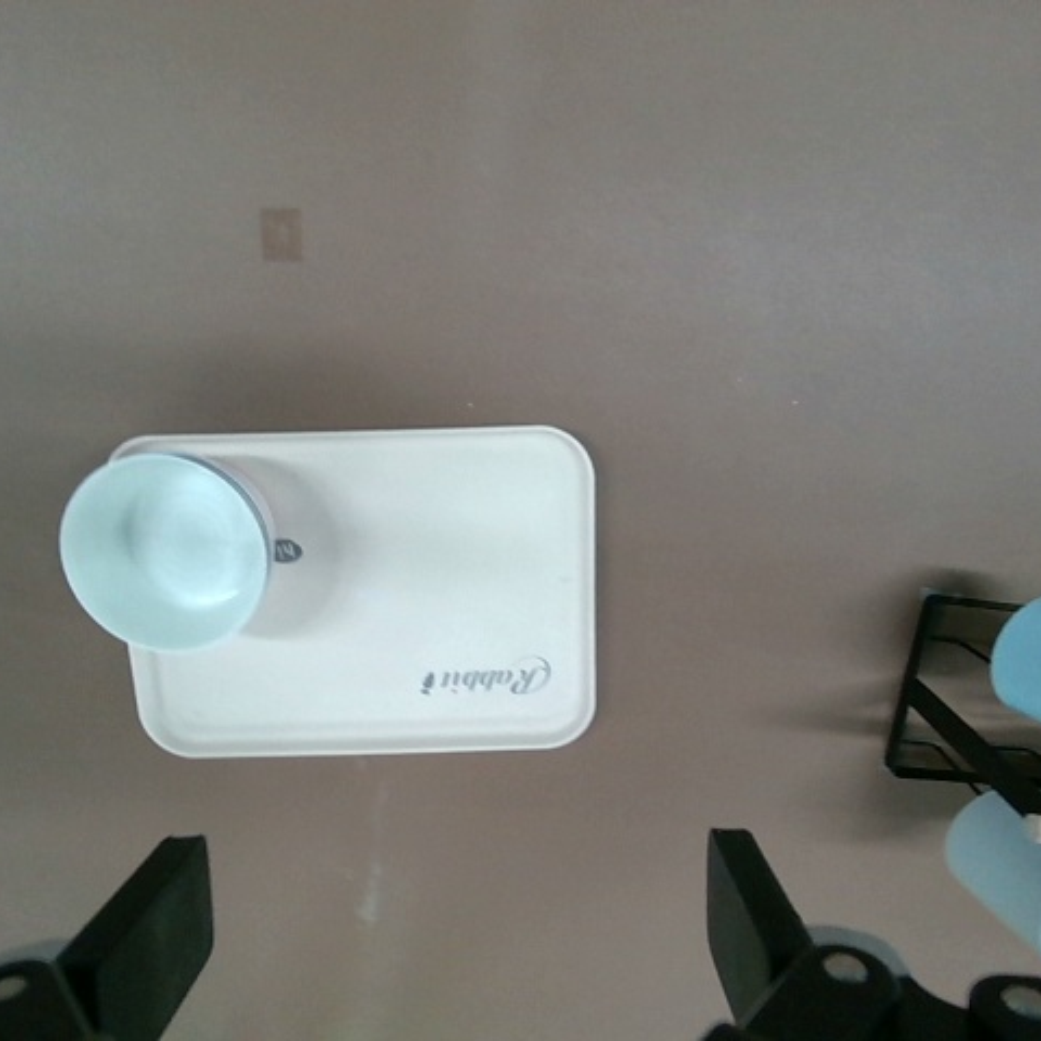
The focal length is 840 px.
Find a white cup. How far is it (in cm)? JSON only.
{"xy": [163, 549], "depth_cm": 52.2}
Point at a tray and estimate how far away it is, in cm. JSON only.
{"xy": [445, 564], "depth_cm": 54.4}
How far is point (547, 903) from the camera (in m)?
0.61
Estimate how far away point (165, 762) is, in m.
0.58
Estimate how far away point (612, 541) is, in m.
0.54
